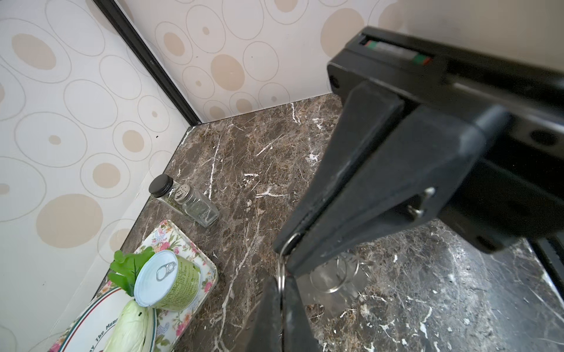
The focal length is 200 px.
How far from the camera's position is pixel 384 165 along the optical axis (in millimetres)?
69

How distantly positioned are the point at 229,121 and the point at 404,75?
23.46 inches

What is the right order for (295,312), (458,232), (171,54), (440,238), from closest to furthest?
(295,312), (458,232), (440,238), (171,54)

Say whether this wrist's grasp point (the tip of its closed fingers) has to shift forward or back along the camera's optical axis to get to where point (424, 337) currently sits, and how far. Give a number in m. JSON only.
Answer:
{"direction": "forward", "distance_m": 0.122}

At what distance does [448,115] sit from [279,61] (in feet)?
1.876

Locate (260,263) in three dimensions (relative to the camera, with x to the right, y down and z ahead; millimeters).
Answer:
(-32, 135, 324)

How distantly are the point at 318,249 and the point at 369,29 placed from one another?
100 millimetres

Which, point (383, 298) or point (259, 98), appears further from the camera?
point (259, 98)

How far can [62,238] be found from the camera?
39.9 cm

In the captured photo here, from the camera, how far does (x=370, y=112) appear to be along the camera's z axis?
76 millimetres

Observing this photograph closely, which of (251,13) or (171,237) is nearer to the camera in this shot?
(171,237)

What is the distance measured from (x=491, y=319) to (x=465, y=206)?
0.734 feet

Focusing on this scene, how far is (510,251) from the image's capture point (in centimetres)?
23.2

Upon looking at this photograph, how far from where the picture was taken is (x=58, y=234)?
39.4 centimetres

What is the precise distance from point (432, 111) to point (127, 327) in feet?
1.342

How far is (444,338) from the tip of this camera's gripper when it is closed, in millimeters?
239

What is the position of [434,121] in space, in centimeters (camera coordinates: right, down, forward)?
(4.9, -1.6, 6.2)

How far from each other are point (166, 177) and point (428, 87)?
1.311 ft

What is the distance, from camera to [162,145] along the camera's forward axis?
62.9cm

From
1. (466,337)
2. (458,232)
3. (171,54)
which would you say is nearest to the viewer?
(458,232)

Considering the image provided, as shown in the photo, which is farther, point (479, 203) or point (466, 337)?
point (466, 337)

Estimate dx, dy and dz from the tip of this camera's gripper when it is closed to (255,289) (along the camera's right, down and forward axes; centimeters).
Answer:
(-3.7, 11.2, 21.0)

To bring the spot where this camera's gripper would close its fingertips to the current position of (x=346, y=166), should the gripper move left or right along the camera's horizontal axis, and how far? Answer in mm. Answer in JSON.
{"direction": "right", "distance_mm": 27}

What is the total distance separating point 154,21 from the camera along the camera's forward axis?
0.524 metres

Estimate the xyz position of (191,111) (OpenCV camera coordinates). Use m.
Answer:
(-0.322, -0.221, 0.716)

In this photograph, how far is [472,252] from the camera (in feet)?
0.797

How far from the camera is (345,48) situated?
9.7 centimetres
